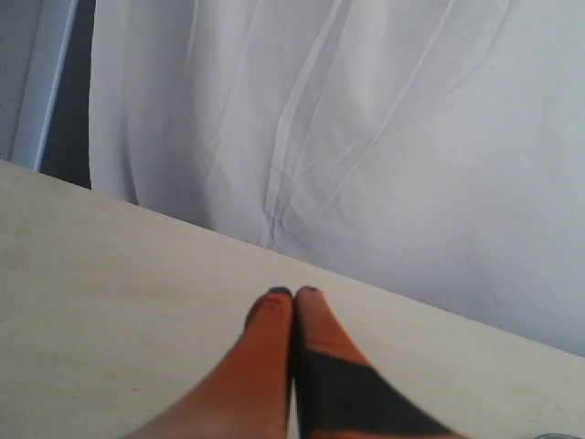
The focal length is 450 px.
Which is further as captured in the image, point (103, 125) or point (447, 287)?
point (447, 287)

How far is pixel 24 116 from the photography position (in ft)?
3.426

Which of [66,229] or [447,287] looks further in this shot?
[447,287]

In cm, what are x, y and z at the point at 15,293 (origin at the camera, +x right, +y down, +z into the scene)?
(-25.9, 8.8, 42.7)

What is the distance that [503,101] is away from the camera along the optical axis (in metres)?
0.776

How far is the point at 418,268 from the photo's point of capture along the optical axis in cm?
87.8

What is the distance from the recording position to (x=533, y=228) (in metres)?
0.850

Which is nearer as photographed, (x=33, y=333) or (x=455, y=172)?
(x=33, y=333)

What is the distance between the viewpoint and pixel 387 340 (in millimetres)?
603

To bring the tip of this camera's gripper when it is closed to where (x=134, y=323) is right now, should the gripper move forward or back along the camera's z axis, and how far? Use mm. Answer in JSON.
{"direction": "forward", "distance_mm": 330}

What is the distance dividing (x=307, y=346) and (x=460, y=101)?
77.3 centimetres

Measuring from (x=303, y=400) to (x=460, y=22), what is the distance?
774mm

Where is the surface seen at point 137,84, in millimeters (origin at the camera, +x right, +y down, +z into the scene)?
(-266, -198, 785)

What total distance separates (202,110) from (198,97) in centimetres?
2.2

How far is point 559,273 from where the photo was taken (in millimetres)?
878

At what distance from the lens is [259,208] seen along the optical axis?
33.09 inches

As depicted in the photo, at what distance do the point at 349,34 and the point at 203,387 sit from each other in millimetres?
744

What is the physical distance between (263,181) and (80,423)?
1.775ft

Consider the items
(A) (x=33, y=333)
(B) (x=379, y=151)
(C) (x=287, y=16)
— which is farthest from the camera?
(B) (x=379, y=151)

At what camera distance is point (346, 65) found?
76.0cm

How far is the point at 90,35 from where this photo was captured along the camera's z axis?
2.447 feet

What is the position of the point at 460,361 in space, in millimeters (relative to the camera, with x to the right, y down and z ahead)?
(234, 224, 627)

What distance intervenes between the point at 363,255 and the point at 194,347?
48.4 cm

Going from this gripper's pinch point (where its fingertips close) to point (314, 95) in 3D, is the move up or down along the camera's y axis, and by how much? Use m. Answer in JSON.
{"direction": "up", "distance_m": 0.210}

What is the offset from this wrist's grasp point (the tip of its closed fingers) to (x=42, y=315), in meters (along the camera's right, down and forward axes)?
(-0.228, 0.074, 0.295)

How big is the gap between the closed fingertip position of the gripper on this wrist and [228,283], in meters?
0.477

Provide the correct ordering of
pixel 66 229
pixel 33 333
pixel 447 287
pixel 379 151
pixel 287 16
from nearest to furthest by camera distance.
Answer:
pixel 33 333 → pixel 66 229 → pixel 287 16 → pixel 379 151 → pixel 447 287
